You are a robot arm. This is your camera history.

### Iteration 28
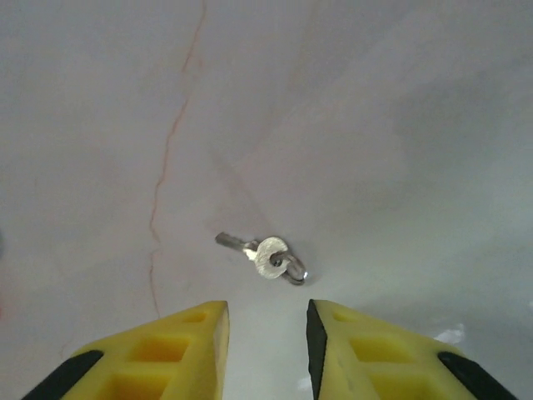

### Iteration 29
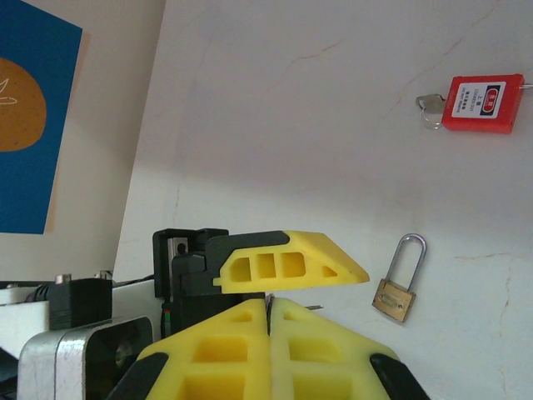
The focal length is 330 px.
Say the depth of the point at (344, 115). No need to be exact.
35 cm
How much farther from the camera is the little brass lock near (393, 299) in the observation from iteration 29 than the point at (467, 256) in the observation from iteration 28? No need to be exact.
18 cm
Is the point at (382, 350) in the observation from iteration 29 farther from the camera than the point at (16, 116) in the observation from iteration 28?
no
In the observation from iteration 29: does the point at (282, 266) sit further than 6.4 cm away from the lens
yes
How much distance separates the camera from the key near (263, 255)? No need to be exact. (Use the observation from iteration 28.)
13 cm
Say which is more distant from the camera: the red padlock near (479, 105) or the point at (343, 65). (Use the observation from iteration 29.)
the point at (343, 65)
